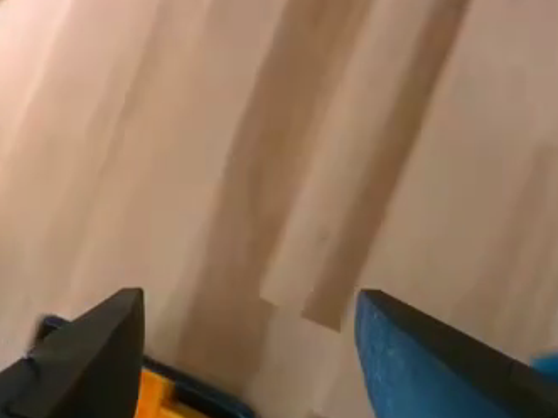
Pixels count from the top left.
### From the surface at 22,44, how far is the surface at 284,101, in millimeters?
Approximately 179mm.

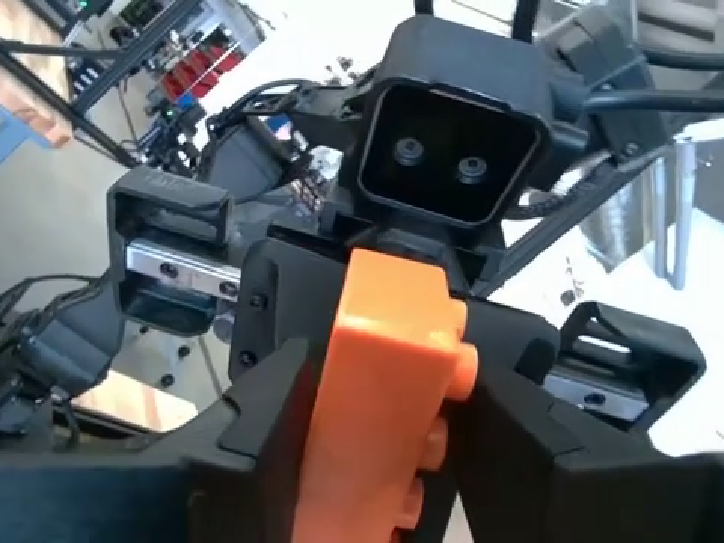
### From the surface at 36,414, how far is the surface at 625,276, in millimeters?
Approximately 3924mm.

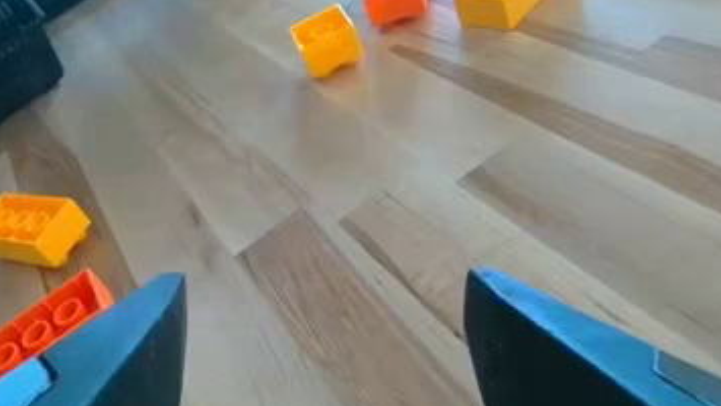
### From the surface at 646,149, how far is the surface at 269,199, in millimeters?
Approximately 160mm.

